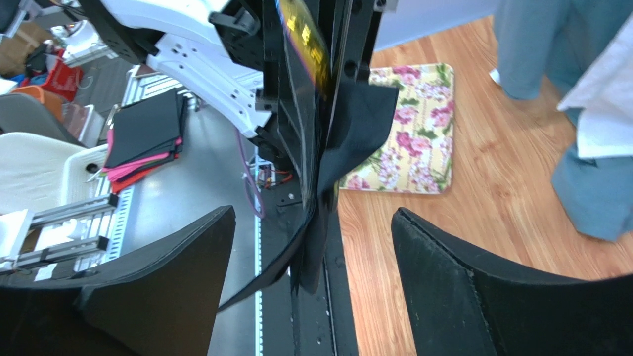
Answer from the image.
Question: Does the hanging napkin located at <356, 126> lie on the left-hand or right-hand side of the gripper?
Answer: right

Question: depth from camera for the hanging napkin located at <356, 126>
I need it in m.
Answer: 0.163

